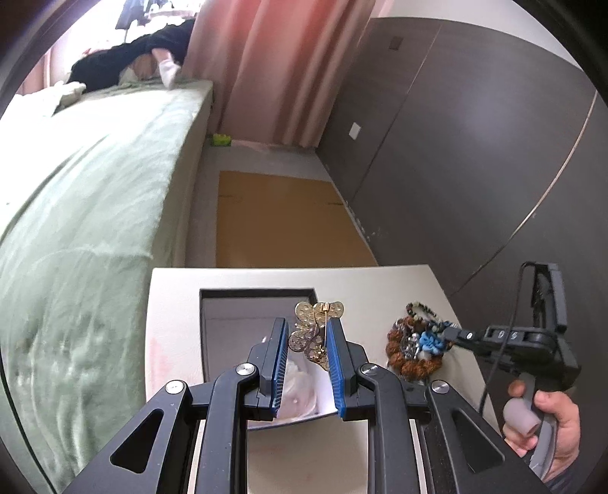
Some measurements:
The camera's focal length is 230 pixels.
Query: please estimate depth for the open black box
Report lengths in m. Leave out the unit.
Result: 0.206
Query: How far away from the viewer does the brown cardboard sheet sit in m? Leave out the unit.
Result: 1.027
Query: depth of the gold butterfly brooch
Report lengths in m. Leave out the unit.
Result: 0.140
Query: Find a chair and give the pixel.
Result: No chair visible
